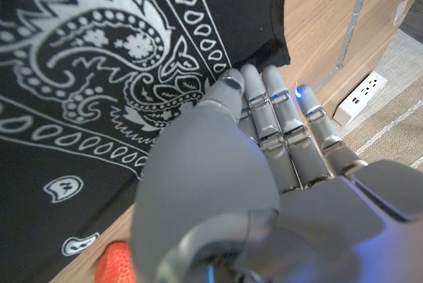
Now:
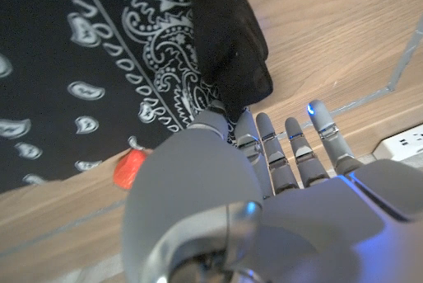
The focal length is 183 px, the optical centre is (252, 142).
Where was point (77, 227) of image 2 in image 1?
out of view
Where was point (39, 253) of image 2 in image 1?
out of view
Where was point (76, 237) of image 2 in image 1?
out of view
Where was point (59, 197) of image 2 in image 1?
out of view
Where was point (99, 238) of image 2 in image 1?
out of view
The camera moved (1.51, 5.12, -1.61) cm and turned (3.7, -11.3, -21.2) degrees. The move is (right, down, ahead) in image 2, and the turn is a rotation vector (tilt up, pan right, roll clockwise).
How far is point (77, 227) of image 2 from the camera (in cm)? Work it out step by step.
In image 1: out of view, so can't triangulate
Estimated depth ≈ 34.7 cm
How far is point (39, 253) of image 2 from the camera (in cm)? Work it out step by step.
In image 1: out of view, so can't triangulate
Estimated depth ≈ 39.1 cm
